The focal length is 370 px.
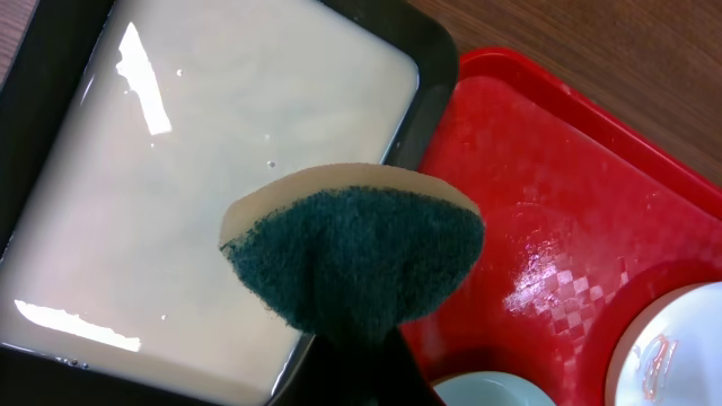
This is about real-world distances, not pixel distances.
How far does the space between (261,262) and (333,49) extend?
178 millimetres

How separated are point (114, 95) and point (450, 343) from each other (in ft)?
0.870

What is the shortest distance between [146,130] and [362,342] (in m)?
0.188

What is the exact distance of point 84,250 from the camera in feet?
0.672

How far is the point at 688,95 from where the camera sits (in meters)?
0.287

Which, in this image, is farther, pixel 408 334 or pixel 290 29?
pixel 408 334

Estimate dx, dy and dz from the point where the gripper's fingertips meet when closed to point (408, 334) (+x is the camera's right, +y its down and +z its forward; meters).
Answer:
(0.034, 0.058, 0.162)

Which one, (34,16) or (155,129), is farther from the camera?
(155,129)

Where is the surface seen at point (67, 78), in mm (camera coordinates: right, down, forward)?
(-150, -64, 184)

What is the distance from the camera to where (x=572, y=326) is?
0.947 ft

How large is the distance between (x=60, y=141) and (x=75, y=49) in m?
0.050

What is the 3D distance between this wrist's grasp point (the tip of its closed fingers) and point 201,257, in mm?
157

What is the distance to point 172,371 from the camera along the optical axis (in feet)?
0.736

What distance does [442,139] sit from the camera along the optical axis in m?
0.243

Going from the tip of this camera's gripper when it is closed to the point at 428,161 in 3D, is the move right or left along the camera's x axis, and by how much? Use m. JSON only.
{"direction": "right", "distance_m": 0.045}

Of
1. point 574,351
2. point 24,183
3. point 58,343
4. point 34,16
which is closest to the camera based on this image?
point 34,16

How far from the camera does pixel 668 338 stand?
0.305 meters

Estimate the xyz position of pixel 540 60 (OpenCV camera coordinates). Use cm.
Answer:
(12.6, -10.1, 25.5)

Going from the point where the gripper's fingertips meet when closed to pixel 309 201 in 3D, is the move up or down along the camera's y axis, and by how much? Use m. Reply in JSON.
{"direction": "up", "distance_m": 0.034}

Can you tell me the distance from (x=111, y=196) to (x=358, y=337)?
191 millimetres

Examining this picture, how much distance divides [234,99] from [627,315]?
1.125ft

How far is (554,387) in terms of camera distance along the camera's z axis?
0.294 metres

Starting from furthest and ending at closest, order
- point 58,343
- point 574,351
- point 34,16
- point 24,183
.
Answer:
point 574,351
point 58,343
point 24,183
point 34,16

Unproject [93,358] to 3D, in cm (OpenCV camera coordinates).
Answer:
(-15.8, 9.1, 21.3)

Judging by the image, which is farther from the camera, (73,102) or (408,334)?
(408,334)

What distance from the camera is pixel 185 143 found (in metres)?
0.209

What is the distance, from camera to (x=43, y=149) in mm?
189
